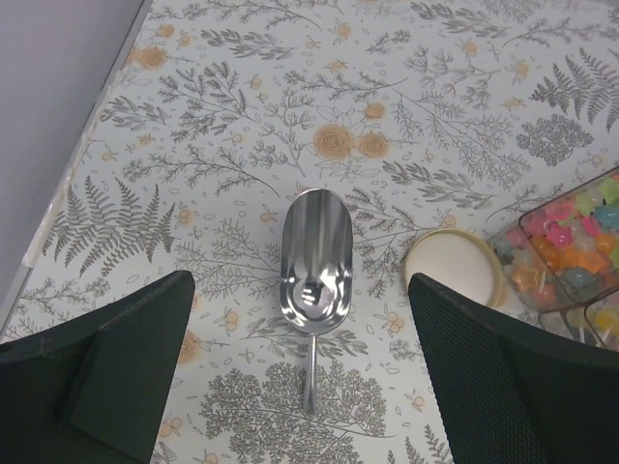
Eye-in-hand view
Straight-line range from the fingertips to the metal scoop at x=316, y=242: 15 cm.
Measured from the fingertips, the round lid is 24 cm away.
